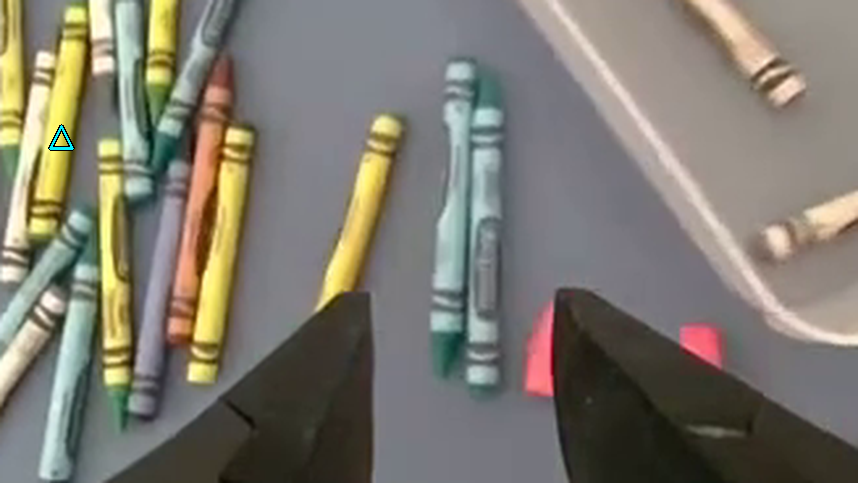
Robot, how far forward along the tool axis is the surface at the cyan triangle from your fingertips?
Around 172 millimeters
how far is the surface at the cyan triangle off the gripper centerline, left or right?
117 millimeters to the left
